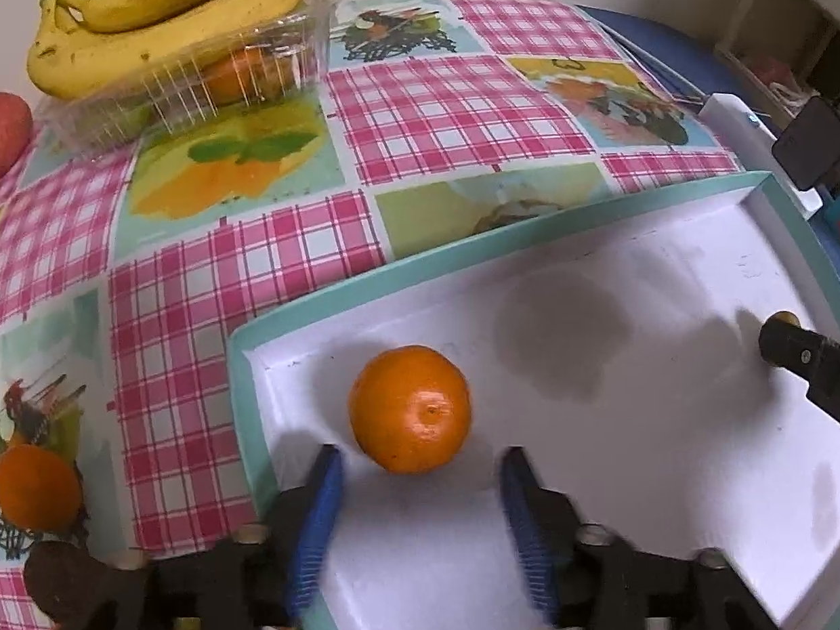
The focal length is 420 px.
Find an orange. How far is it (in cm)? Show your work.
Position in the image: (411, 409)
Opposite edges: (401, 346), (419, 473)
Span in the image = sqrt((419 - 401)^2 + (473 - 346)^2) = 128 px
Real span: about 3.6 cm
Depth = focal length * real span / span in the image = 420 * 3.6 / 128 = 11.8 cm
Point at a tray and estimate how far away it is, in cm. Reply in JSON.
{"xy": [614, 235], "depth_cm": 16.5}
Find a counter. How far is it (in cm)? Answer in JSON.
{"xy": [445, 93], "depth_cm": 20.6}
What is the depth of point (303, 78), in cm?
20.1
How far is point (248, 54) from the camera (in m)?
0.17
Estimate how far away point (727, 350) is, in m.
0.15
